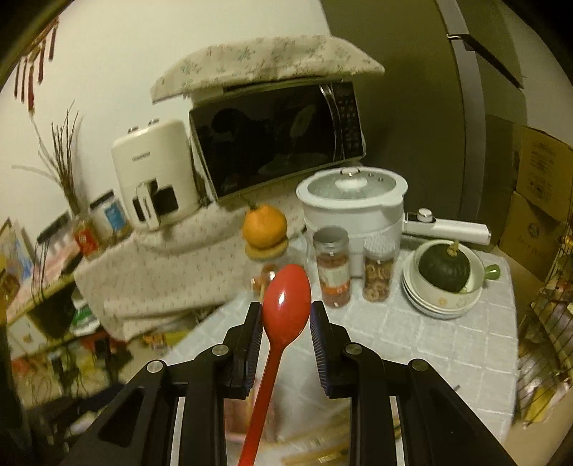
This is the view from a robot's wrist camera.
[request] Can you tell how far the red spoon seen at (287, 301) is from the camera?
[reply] Close to 11.6 centimeters.
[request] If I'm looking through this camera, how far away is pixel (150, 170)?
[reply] 45.9 centimeters or so.
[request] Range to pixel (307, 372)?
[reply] 31.2 centimeters.
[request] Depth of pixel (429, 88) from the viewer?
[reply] Looks like 39.8 centimeters.
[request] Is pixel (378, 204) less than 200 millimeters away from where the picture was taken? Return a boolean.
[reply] false
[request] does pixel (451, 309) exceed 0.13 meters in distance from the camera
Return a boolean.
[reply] true
